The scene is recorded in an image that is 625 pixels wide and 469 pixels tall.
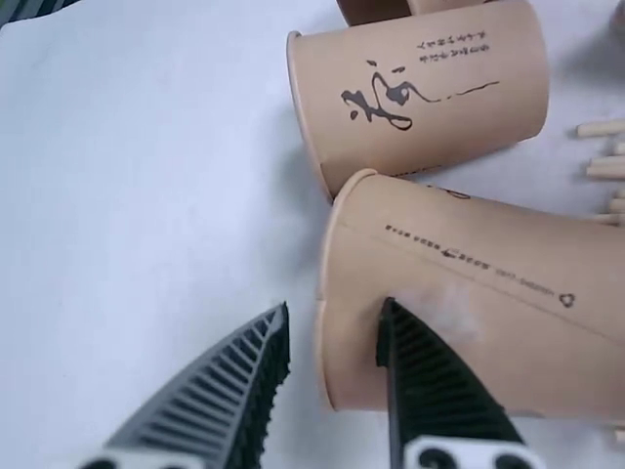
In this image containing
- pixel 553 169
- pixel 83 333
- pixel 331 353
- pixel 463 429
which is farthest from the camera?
pixel 83 333

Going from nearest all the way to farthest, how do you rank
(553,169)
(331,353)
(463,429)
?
(463,429), (331,353), (553,169)

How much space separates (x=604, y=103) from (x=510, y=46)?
5.8 cm

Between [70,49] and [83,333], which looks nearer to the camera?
[83,333]

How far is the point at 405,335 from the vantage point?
0.103 metres

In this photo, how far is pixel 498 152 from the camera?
0.600ft

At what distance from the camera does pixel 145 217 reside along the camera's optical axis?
0.859ft

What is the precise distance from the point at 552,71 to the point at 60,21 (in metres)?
0.435

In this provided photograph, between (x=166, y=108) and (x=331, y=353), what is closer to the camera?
(x=331, y=353)

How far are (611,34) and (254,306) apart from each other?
0.629 ft

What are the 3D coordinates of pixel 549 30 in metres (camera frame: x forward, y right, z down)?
(0.195, 0.105, -0.090)

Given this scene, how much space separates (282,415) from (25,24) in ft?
1.622

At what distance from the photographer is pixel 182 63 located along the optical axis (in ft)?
1.007

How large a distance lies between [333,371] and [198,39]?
26.6 cm

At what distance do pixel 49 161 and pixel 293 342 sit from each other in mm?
253

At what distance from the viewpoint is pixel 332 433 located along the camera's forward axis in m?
0.167

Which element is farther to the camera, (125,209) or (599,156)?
(125,209)

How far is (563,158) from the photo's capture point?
0.170m

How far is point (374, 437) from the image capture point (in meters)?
0.160

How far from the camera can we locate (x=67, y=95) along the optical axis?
0.355 meters

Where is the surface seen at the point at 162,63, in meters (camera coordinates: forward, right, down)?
(0.317, -0.106, -0.123)

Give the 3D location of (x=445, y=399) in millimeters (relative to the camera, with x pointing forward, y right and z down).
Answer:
(84, 26, 31)

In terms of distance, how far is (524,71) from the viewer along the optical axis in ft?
0.475
